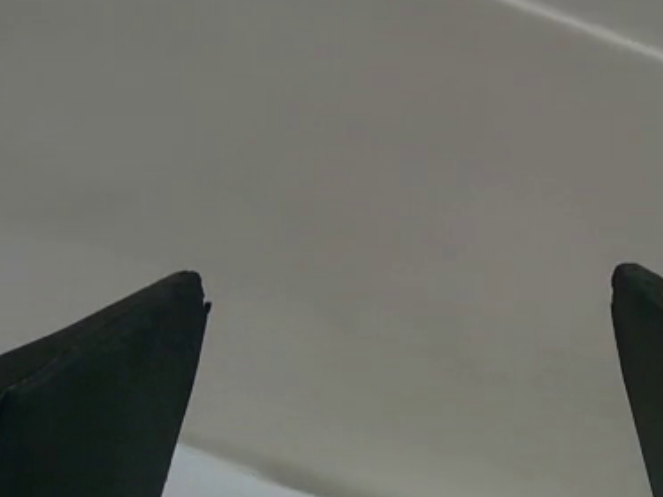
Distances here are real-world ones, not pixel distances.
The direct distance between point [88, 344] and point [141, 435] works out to 0.024 metres.
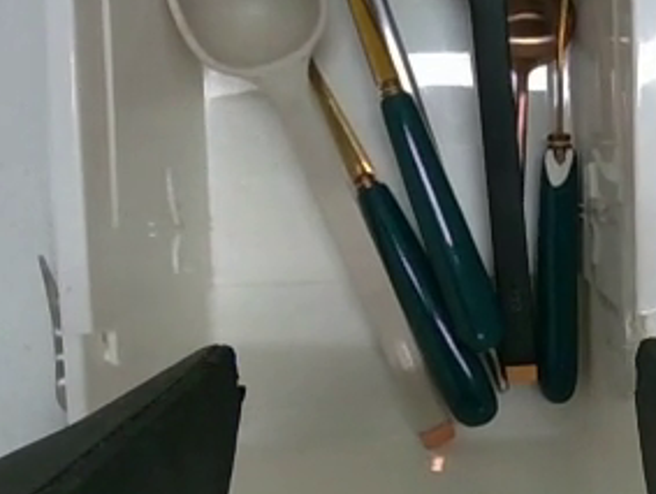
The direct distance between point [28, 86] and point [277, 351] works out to 0.120 metres.
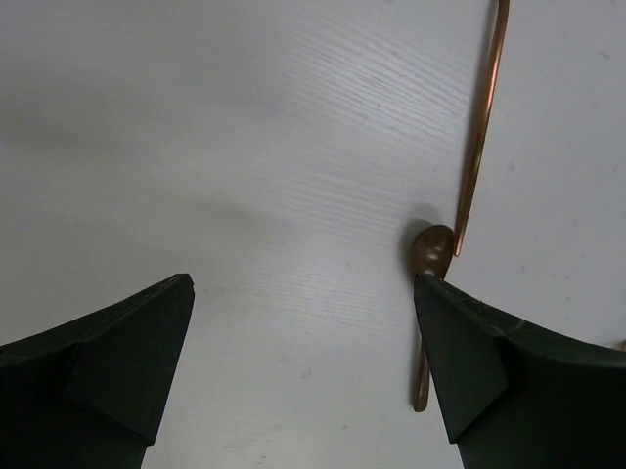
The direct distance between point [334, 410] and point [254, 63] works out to 0.243 metres.
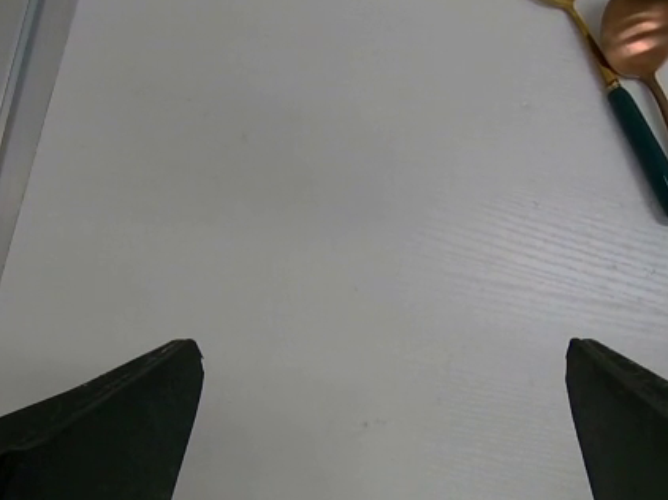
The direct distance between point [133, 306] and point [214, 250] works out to 0.050 metres.
